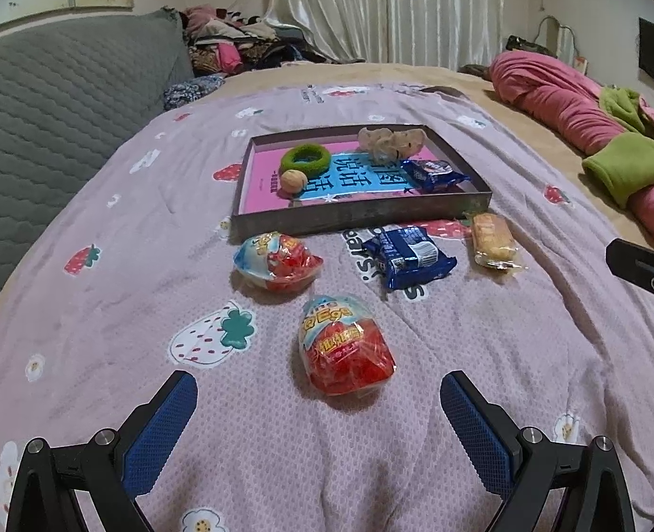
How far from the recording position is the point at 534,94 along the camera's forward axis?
0.63 metres

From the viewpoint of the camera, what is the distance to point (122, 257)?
286 millimetres

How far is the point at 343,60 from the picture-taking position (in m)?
2.04

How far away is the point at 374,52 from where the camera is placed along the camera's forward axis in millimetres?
2093

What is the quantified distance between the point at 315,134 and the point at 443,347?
396 millimetres

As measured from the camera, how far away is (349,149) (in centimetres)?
44.8

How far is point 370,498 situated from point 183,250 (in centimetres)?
28.7

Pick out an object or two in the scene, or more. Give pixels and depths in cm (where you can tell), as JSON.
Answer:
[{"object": "shallow grey box", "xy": [364, 214], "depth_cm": 30.9}, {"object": "blue snack pack", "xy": [435, 174], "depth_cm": 33.4}, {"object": "plush toy", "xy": [390, 141], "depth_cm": 37.8}, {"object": "small ball", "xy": [292, 182], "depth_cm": 34.6}, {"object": "yellow cake pack", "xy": [491, 241], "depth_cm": 24.2}, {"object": "green ring", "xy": [305, 159]}]

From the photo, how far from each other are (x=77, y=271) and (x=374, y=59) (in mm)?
2740

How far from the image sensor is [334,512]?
0.399ft

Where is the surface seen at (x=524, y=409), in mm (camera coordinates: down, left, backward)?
(95, -138, -151)

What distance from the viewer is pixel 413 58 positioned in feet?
6.97

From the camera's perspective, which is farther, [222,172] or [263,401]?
[222,172]

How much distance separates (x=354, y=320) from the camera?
17.3 centimetres

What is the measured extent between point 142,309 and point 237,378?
0.407 ft

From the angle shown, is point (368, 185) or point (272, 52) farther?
point (272, 52)

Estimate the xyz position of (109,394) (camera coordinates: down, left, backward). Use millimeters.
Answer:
(100, 176, -171)
